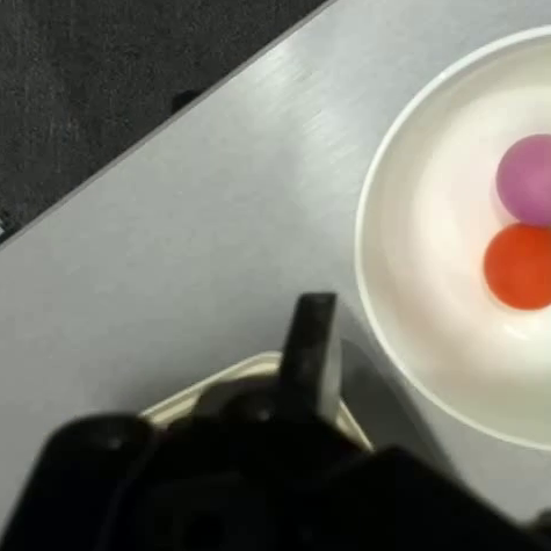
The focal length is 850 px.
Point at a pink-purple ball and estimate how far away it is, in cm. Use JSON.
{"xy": [542, 167], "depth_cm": 36.6}
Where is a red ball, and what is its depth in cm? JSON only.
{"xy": [527, 258], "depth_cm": 38.5}
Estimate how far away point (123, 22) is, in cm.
123.4
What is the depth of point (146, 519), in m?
0.104
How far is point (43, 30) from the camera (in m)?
1.249
